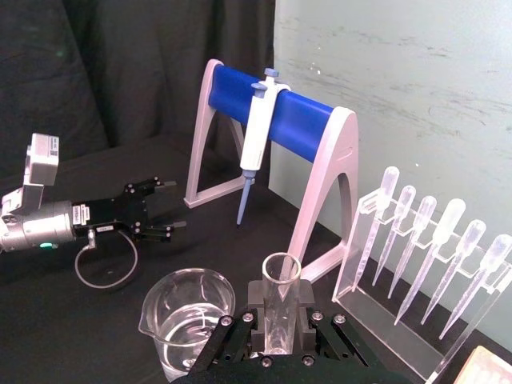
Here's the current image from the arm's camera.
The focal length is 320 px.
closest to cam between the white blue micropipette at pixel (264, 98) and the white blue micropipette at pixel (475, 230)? white blue micropipette at pixel (475, 230)
